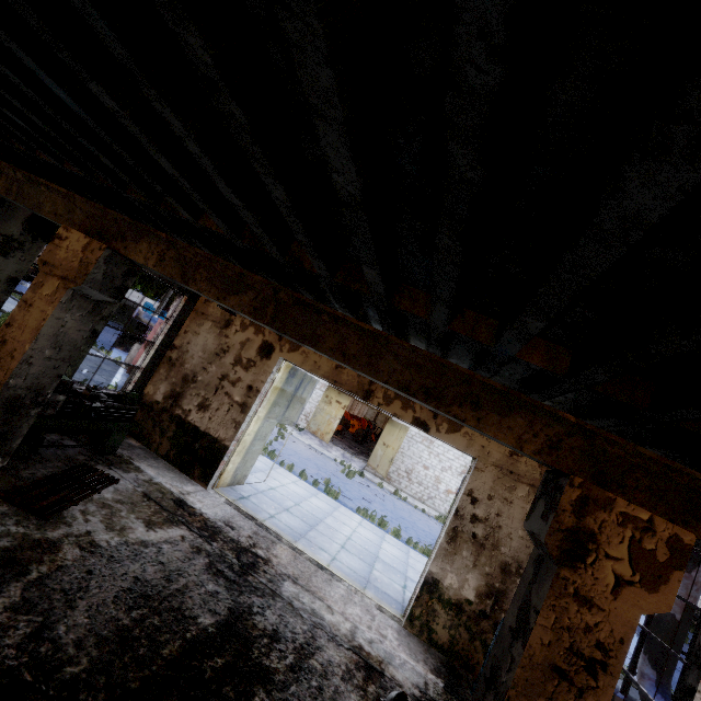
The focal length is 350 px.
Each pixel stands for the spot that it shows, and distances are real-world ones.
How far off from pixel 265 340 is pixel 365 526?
26.9ft

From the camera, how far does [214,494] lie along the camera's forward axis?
898 centimetres

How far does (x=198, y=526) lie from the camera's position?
7203 mm

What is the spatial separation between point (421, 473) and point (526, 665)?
24.5 meters

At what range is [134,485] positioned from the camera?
7.44m

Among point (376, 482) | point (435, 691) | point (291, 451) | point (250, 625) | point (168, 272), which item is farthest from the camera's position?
point (376, 482)

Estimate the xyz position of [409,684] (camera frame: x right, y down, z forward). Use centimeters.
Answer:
(98, 557, 585)

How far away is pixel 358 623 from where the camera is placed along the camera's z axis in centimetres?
677

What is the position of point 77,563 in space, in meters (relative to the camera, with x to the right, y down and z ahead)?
(-3.73, 2.91, 4.79)

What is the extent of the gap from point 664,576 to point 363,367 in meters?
2.60

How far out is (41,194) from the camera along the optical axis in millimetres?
4598

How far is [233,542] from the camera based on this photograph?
287 inches

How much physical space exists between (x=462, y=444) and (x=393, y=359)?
582 cm

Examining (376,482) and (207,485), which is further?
(376,482)

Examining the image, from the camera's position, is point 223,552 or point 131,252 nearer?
point 131,252

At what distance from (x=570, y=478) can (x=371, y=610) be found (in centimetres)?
677

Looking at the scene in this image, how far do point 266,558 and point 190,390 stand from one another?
4892 millimetres

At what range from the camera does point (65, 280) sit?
407 centimetres

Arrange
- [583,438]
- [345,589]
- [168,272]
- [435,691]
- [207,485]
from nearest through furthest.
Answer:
[583,438] → [168,272] → [435,691] → [345,589] → [207,485]

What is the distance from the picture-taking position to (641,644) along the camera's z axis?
8.72m

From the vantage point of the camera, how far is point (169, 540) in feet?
20.6

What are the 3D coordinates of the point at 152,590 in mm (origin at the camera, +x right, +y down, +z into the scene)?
(-2818, 3427, 4996)

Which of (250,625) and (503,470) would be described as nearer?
(250,625)
